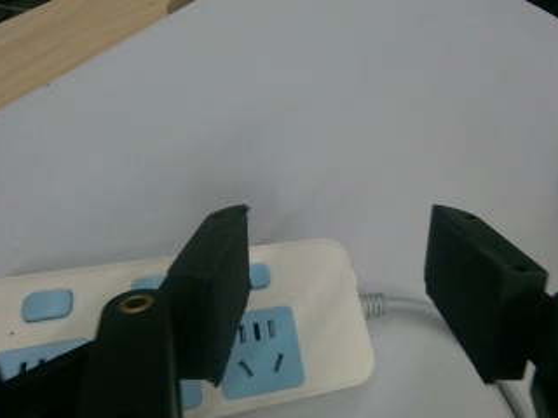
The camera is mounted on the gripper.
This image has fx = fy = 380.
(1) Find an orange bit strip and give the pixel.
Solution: This image doesn't seem to have an orange bit strip in it.
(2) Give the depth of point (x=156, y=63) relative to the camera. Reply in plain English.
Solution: 27.8 cm or so.
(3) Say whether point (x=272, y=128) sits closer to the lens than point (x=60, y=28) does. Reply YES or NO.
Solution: YES
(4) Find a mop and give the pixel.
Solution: I can't find the mop in this picture.
